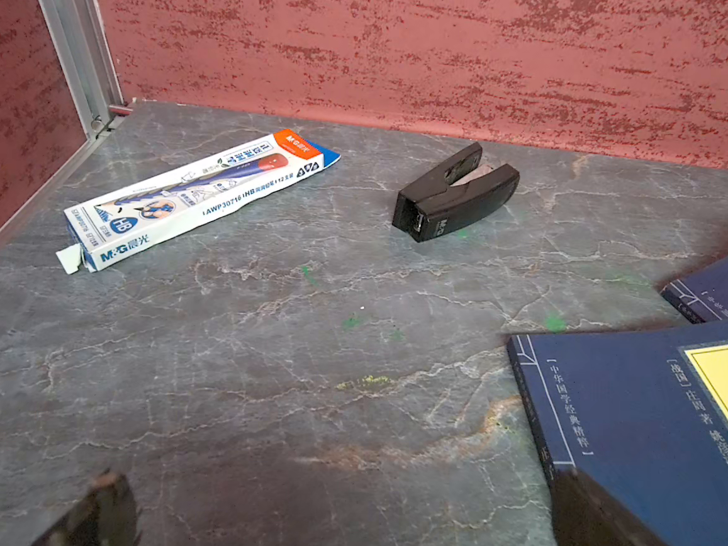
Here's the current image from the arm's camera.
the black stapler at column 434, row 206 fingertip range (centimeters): 22
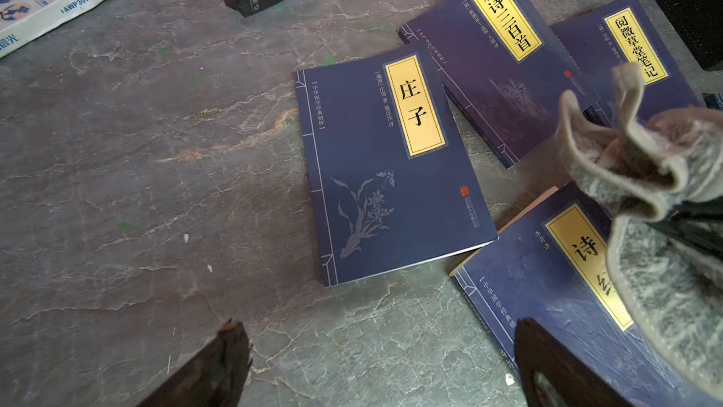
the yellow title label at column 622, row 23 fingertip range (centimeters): 45
